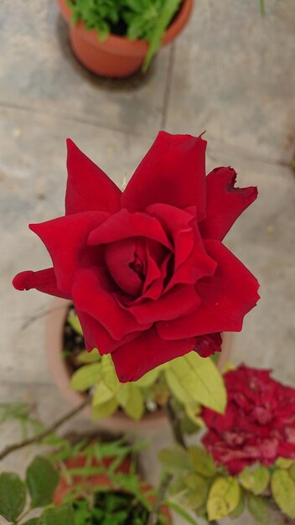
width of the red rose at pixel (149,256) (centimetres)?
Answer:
about 11.3 cm
